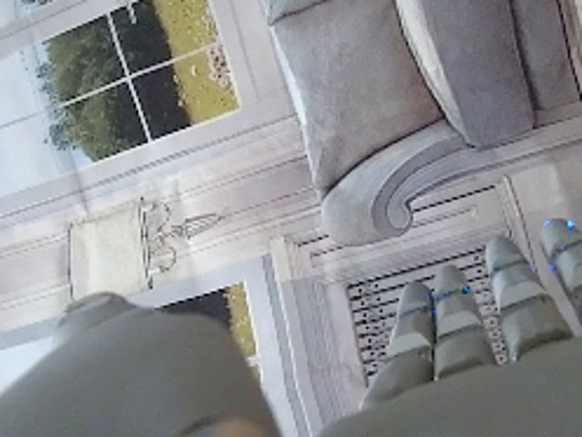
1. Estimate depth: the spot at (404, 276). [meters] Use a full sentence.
Measured from the camera, the spot at (404, 276) is 0.564 m away.
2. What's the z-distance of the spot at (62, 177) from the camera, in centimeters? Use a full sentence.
The distance from the camera to the spot at (62, 177) is 73.4 cm.
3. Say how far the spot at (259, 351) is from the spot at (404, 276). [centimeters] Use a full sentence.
From the spot at (259, 351) to the spot at (404, 276) it is 18.5 cm.
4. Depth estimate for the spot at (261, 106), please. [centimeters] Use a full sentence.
The spot at (261, 106) is at a depth of 64.3 cm.
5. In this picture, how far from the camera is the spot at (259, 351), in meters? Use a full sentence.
The estimated depth of the spot at (259, 351) from the camera is 0.609 m.
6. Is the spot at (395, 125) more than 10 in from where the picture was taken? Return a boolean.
true
